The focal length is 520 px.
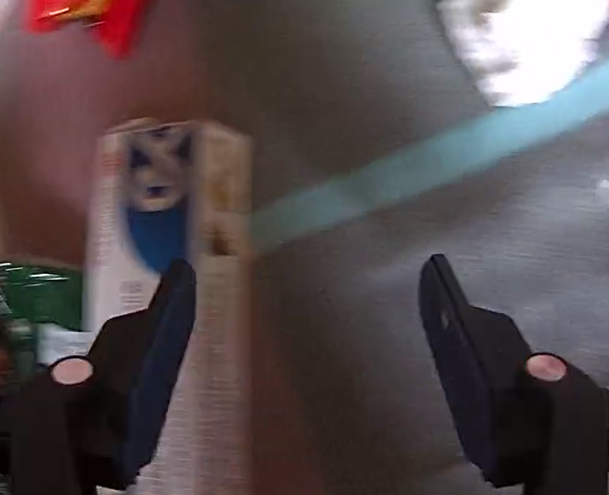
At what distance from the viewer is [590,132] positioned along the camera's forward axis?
14.4cm

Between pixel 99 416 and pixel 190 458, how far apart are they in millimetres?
83

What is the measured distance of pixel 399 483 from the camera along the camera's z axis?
0.469ft

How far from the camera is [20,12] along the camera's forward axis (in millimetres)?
250

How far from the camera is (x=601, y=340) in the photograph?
5.22 inches

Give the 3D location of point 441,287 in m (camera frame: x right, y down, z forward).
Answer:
(0.028, 0.009, 0.105)

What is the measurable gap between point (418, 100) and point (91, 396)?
13.5cm

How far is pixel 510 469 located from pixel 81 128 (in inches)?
8.14

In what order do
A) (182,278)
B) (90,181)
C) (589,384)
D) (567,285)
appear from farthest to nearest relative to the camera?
(90,181)
(567,285)
(182,278)
(589,384)

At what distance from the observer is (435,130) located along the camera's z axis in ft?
0.531

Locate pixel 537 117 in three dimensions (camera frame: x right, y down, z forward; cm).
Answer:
(7.5, -3.9, 15.2)

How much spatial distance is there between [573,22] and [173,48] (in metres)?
0.157

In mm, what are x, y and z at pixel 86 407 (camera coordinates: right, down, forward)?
(-34, 27, 77)

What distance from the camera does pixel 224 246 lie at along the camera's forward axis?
0.168 metres

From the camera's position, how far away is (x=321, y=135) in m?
0.174

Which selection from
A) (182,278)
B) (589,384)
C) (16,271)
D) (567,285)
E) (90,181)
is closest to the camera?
(589,384)

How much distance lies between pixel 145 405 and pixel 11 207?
0.568 feet

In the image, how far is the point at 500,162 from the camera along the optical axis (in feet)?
0.501

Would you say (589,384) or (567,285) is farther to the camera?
(567,285)

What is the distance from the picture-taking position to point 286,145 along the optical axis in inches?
7.01

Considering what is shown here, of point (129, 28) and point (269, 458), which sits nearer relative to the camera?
point (269, 458)

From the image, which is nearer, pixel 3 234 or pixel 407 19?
pixel 407 19

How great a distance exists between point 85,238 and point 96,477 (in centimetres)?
14.1
